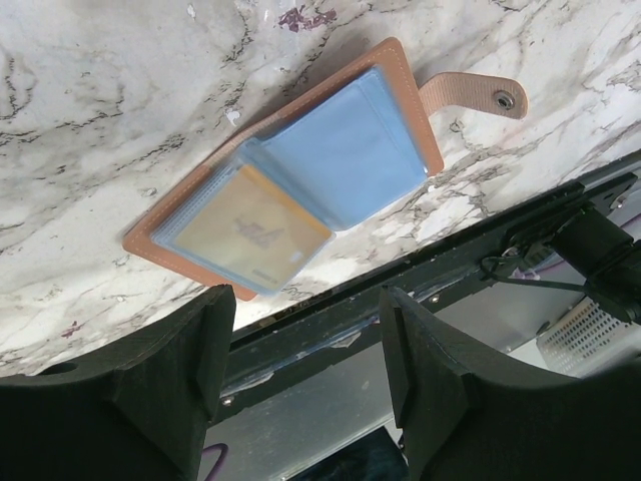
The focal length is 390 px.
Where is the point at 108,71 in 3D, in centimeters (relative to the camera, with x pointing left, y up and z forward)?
(7.7, 6.2, 13.9)

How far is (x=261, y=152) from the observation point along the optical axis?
18.1 centimetres

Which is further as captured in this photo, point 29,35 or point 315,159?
point 315,159

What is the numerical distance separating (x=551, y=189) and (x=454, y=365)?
0.414 m

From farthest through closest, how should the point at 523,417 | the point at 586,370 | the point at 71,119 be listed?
the point at 586,370 > the point at 71,119 > the point at 523,417

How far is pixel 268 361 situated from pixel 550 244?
0.348 metres

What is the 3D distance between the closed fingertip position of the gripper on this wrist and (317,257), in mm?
135

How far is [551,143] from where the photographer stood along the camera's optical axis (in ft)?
1.074

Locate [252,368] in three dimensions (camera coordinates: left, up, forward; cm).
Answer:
(6.6, -11.4, 36.3)

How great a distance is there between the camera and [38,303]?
19.7 cm

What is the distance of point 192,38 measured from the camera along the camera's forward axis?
0.144 metres

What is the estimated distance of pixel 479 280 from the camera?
1.536ft

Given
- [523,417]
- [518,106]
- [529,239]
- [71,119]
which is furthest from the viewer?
[529,239]

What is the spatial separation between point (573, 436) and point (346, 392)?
532 mm

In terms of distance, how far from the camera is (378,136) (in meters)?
0.196

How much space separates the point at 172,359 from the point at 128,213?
119 millimetres

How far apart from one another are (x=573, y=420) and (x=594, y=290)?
44.5 cm

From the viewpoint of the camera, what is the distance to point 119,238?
19.3 cm

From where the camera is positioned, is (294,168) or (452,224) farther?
(452,224)

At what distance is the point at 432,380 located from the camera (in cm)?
8.5

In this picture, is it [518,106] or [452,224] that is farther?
[452,224]

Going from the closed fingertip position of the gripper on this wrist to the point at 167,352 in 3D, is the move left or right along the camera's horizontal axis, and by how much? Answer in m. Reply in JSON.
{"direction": "left", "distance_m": 0.028}

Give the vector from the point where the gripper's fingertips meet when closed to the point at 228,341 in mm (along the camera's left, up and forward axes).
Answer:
(28, -16, -6)

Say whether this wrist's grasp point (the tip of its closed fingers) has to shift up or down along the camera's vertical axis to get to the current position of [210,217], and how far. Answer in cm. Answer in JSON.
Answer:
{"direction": "up", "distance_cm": 3.2}

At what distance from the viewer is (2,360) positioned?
0.213m

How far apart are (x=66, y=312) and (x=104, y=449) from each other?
178 millimetres

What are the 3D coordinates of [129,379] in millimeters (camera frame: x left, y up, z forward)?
(35, -24, 70)
